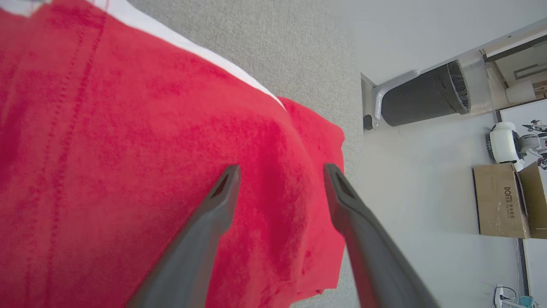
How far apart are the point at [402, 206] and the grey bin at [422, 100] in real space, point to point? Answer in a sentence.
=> A string stretched from the point at [402, 206] to the grey bin at [422, 100] would measure 51.6 cm.
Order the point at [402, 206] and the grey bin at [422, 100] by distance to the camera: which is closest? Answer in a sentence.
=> Between the point at [402, 206] and the grey bin at [422, 100], the one that comes first in depth is the grey bin at [422, 100].
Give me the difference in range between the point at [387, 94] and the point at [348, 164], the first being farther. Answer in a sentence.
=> The point at [387, 94] sits deeper in the scene than the point at [348, 164], by 72.3 cm.
